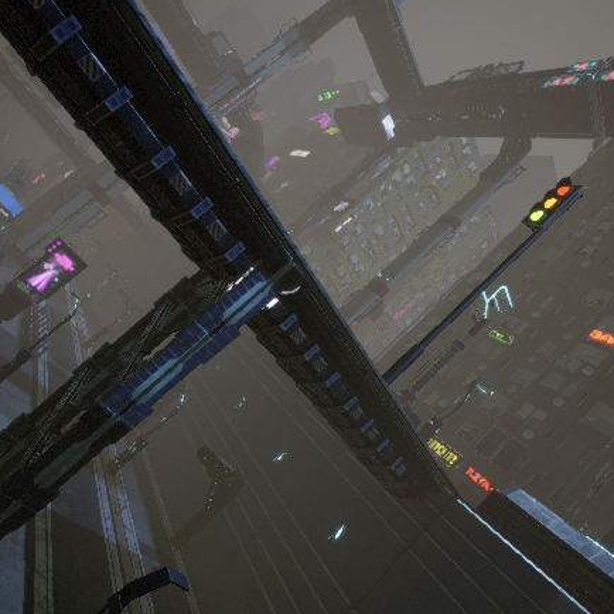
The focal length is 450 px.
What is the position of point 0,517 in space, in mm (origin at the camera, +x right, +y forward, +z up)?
(-7428, 10747, -5104)

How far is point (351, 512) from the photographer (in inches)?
803

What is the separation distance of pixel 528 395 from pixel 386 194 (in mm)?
46049

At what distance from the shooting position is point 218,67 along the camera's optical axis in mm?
55211

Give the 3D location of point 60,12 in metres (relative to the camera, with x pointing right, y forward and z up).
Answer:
(-4.48, 8.44, 5.34)

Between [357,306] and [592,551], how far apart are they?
24.9 meters

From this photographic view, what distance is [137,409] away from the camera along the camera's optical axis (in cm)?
1141

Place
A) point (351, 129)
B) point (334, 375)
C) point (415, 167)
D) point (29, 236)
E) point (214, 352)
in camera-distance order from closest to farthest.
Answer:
point (214, 352), point (334, 375), point (29, 236), point (351, 129), point (415, 167)

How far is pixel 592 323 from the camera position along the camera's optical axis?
106 ft

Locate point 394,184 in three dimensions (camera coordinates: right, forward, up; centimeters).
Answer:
(1337, 7052, 1870)

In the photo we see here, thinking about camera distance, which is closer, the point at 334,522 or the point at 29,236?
the point at 334,522

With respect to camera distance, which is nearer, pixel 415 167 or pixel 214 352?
pixel 214 352

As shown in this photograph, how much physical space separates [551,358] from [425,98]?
98.3ft

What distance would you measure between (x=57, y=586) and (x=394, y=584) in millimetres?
12029

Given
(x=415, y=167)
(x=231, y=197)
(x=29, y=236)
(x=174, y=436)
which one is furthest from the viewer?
(x=415, y=167)

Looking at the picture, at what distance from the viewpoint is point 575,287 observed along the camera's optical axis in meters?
35.6

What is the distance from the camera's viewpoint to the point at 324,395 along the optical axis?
14.7 meters

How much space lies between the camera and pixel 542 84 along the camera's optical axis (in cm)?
3703

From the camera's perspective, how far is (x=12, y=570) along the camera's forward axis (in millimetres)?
13220

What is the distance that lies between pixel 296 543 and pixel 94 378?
1277 cm

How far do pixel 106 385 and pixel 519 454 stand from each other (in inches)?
1005

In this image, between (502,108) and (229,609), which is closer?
(229,609)

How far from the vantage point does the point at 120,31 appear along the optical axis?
8.75m
